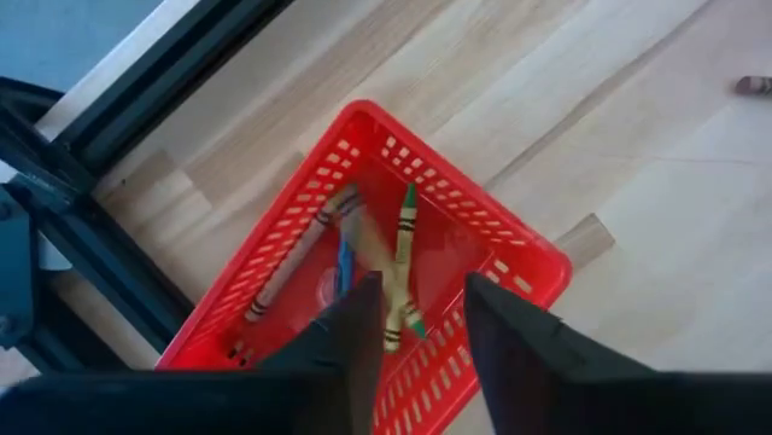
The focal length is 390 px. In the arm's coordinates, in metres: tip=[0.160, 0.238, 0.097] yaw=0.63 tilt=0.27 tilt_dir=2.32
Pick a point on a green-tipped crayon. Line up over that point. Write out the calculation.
Green-tipped crayon: at (401, 262)
Where the gripper would land: (415, 243)
Error right in the picture ≈ -0.007 m
Error up in the picture ≈ -0.010 m
Picture right, in the arm's axes = (cos(yaw), sin(yaw)) = (cos(0.63), sin(0.63)) = (0.808, 0.589)
Picture up, in the arm's axes = (-sin(yaw), cos(yaw)) = (-0.589, 0.808)
Move = error right × picture right + error up × picture up = -0.007 × (0.808, 0.589) + (-0.010) × (-0.589, 0.808) = (0.000, -0.012) m
Goal = tip + move = (0.160, 0.238) + (0.000, -0.012) = (0.160, 0.226) m
Distance to move = √(0.000² + (-0.012)²) = 0.012 m
Lined up before the move (within 0.02 m)? 0.012 < 0.02, so yes
